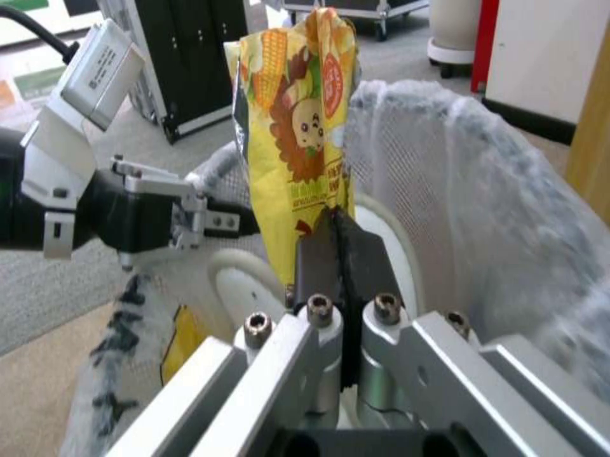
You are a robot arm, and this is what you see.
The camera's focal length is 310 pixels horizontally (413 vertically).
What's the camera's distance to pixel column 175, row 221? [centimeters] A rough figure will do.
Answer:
17 centimeters.
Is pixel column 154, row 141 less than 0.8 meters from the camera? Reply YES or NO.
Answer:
NO.
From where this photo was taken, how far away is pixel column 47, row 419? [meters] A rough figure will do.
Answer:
0.48 meters.
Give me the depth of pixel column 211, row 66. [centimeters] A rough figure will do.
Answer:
124 centimeters.
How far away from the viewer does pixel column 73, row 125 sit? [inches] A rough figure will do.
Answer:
6 inches.
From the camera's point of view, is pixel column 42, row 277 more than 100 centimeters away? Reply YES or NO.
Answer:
NO.
